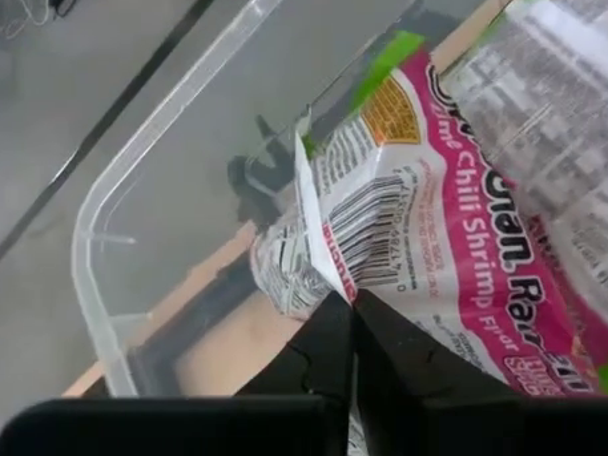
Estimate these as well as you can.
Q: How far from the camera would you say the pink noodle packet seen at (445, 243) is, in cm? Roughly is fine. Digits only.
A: 11
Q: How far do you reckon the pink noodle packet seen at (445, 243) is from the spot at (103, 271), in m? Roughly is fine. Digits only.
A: 0.13
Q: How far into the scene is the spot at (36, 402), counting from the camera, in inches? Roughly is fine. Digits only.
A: 73
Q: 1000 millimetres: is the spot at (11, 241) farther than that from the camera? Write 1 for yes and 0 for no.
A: 1
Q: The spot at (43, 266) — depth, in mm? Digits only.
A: 1980
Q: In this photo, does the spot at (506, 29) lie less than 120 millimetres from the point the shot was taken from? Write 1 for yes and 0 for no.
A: 0
